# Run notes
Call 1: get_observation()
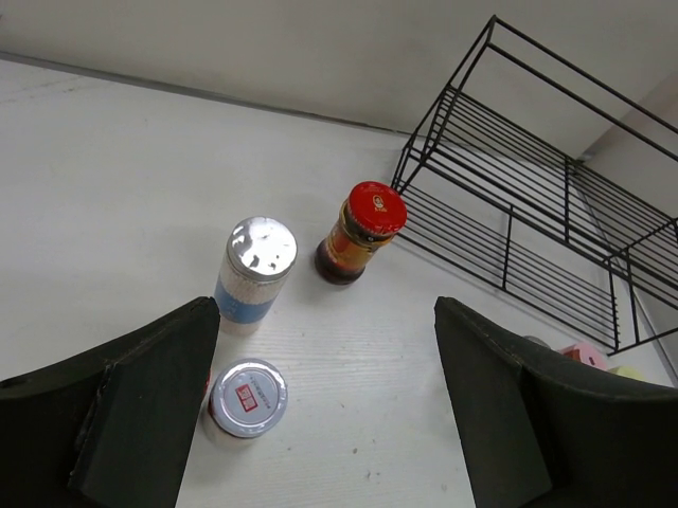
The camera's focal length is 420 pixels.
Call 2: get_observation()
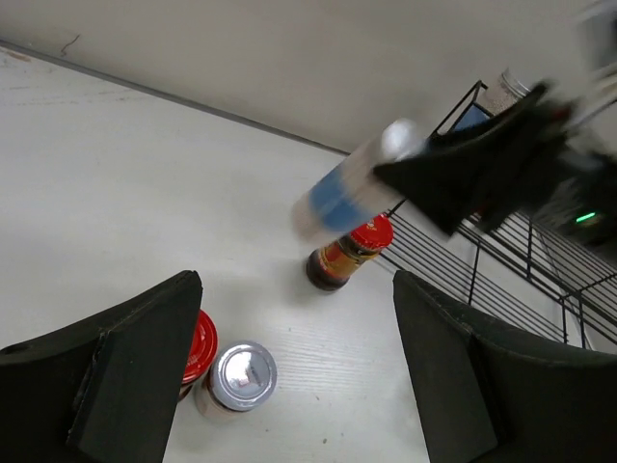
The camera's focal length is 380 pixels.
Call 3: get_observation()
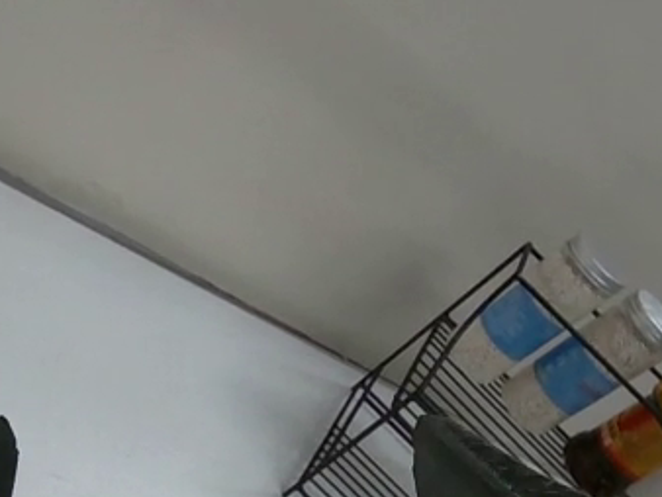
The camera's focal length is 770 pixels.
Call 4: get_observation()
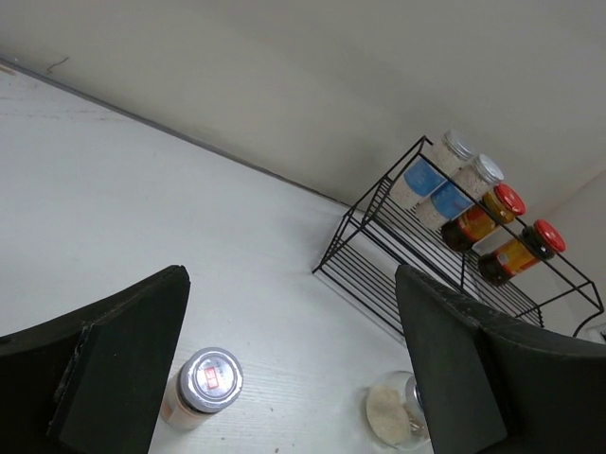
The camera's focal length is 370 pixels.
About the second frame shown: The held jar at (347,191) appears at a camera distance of 31.1 centimeters.
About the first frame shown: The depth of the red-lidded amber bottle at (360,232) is 42.5 centimeters.
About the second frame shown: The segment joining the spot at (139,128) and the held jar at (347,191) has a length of 39.5 centimeters.
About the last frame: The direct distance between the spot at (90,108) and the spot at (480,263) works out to 72.7 centimeters.
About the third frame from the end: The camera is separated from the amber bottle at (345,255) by 46.7 centimeters.
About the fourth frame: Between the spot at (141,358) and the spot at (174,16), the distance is 58.0 centimeters.
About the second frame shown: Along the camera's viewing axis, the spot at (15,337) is 35.8 centimeters out.
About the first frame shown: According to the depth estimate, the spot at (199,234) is 48.5 centimeters from the camera.
